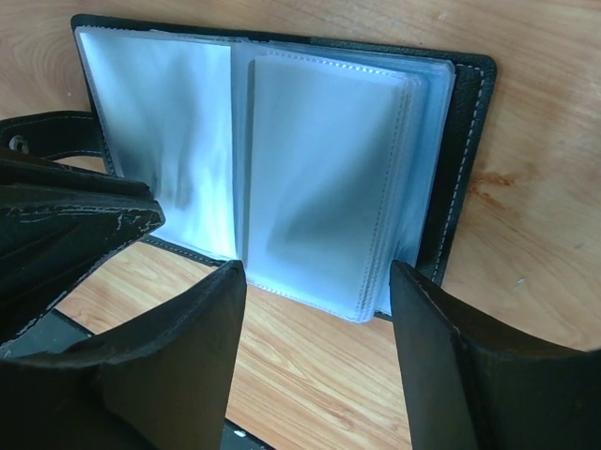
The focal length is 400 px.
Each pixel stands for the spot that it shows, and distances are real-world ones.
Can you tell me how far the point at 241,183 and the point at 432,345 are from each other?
0.307 ft

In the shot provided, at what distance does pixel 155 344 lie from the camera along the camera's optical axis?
0.075 m

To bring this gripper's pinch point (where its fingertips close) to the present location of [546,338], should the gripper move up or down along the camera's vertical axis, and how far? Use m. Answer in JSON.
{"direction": "down", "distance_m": 0.025}

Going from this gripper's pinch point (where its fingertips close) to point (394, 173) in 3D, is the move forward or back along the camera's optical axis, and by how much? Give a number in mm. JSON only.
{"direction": "back", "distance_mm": 22}

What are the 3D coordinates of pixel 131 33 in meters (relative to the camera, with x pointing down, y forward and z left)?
(-0.072, 0.152, 0.063)

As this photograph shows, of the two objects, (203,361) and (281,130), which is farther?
(281,130)

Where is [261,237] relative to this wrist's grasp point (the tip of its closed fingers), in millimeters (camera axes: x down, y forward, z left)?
(-12, 12, 16)

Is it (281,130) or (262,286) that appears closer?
(281,130)

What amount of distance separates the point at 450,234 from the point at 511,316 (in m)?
0.041

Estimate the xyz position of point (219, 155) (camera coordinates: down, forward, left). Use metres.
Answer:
(-0.028, 0.160, 0.032)

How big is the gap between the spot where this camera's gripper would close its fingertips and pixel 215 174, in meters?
0.053

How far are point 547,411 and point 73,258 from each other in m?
0.164

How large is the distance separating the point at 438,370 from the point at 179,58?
133mm

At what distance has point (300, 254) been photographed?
15.6cm

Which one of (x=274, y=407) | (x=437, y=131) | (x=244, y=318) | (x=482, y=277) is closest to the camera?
(x=437, y=131)

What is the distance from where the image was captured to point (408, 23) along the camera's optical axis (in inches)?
4.70

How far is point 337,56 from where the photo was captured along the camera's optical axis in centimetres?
12.4

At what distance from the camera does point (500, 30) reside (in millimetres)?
110

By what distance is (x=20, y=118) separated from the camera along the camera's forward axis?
0.166 metres

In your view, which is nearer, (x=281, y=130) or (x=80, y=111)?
(x=281, y=130)

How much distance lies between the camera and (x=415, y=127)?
0.121 meters

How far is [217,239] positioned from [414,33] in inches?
4.51

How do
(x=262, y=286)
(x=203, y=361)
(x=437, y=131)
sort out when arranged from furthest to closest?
(x=262, y=286)
(x=437, y=131)
(x=203, y=361)

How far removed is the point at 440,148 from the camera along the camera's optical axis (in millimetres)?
127

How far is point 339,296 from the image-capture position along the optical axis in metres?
0.157

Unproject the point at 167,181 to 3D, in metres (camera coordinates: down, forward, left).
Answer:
(-0.019, 0.177, 0.058)

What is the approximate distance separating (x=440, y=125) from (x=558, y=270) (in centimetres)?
6.5
